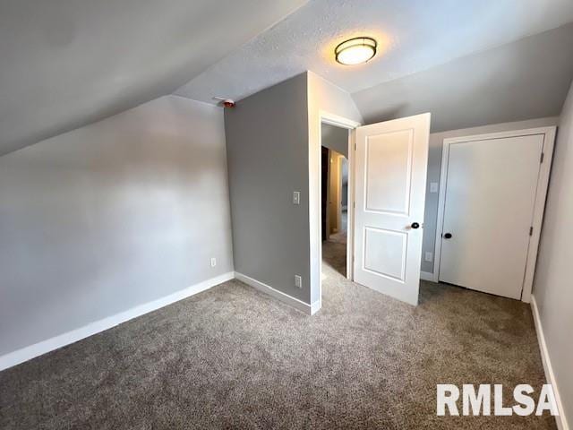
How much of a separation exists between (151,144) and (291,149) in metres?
1.42

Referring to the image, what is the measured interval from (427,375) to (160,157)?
295 cm

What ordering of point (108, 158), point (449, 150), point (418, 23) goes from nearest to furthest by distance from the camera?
point (418, 23), point (108, 158), point (449, 150)

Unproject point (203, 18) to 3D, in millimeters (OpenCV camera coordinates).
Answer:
(-364, -863, 1022)

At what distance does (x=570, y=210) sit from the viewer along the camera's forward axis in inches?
58.9

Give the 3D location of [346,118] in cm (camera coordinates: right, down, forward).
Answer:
(65, -105, 254)

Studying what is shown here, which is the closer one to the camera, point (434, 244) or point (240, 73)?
point (240, 73)

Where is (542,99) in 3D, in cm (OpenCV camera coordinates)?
(223, -101, 204)

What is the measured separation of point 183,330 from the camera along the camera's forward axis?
7.03 feet

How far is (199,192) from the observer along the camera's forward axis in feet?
9.01

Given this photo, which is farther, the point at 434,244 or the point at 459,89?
the point at 434,244

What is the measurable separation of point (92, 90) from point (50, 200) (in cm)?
124

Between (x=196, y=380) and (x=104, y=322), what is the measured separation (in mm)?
1227

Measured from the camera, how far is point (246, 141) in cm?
266

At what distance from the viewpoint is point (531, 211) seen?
2.34 metres

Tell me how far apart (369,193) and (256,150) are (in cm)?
137

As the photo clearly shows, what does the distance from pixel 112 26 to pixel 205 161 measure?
206 cm

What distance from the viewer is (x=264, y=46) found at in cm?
162

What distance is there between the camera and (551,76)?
1.83 meters

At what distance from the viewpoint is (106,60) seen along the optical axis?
95cm

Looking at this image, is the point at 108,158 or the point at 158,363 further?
the point at 108,158

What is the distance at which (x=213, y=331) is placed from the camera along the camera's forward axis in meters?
2.12

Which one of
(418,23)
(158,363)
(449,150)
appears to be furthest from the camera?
(449,150)
